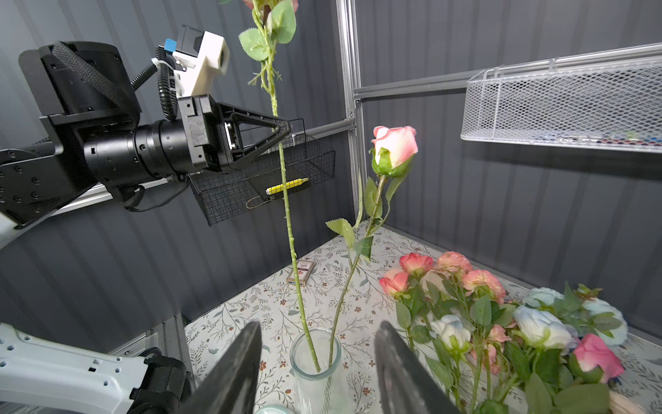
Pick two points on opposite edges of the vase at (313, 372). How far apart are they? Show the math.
True size ≈ 6.3 cm
Edge pixels: (294, 375), (342, 369)
Size in the image = √((342 − 294)² + (375 − 369)²) = 48 px
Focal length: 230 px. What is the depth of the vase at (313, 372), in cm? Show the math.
Depth = focal length × true size / size in the image = 230 × 6.3 / 48 = 30.2 cm
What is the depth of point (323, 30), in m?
0.731
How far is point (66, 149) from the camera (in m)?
0.217
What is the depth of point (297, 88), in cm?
72.4
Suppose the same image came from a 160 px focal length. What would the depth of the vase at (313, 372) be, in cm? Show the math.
Depth = focal length × true size / size in the image = 160 × 6.3 / 48 = 21.0 cm
